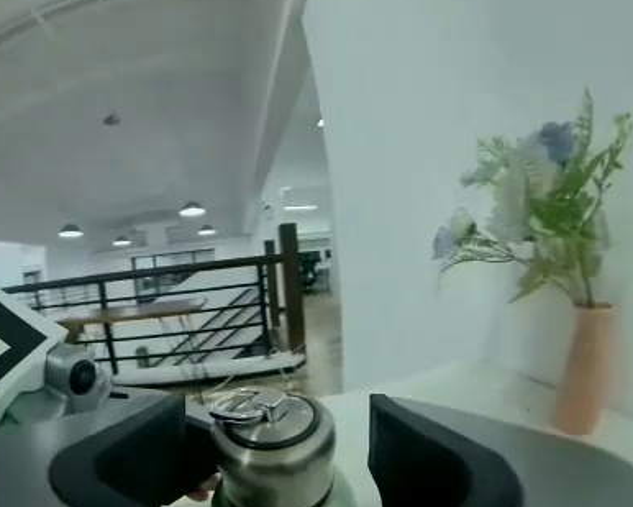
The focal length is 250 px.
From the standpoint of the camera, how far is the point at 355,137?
2.469ft

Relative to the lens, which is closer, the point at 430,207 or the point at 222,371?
the point at 430,207

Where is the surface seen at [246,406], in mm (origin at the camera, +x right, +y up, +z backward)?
(-24, -57, -79)

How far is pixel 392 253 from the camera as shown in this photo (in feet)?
2.066

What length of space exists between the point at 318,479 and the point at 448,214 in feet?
1.569

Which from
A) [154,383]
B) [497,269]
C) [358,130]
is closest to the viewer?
[497,269]

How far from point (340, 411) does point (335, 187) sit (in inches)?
31.15

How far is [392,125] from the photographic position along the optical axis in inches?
22.53

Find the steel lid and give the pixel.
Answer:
[273, 450]

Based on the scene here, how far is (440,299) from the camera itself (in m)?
0.477

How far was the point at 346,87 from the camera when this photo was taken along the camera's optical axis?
75.1cm

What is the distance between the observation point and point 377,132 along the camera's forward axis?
636 millimetres

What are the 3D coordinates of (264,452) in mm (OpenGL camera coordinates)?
(-14, -63, -63)

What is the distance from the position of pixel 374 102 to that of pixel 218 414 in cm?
74.3

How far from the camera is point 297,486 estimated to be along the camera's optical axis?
0.063 meters

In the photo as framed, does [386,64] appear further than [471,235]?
Yes

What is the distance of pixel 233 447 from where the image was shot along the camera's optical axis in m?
0.064

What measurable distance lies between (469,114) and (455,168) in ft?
0.313
